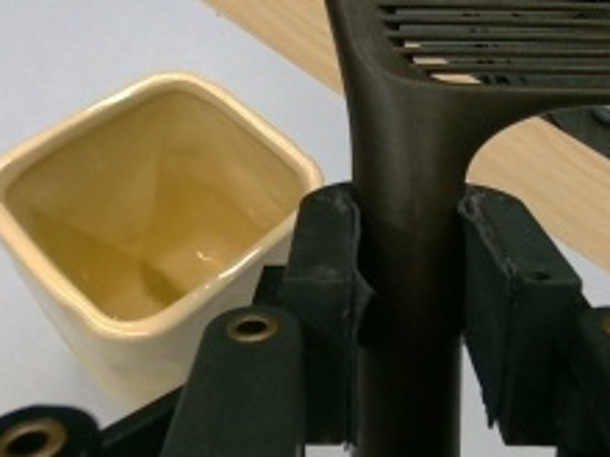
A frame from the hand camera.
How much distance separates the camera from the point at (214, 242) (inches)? Seen from the camera, the point at (214, 242) lies at a depth of 10.8 inches.
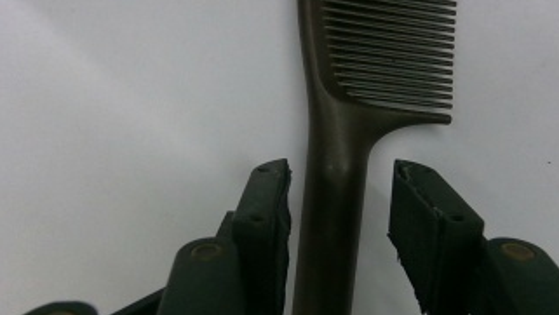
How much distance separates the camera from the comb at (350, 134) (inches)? Seen from the camera, the comb at (350, 134) lies at a depth of 3.6 inches.
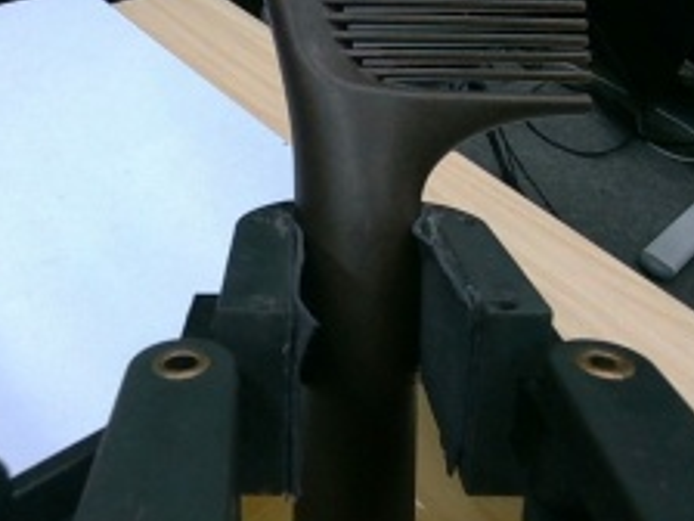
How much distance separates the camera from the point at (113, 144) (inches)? Seen from the camera, the point at (113, 144) lies at a depth of 12.8 inches.
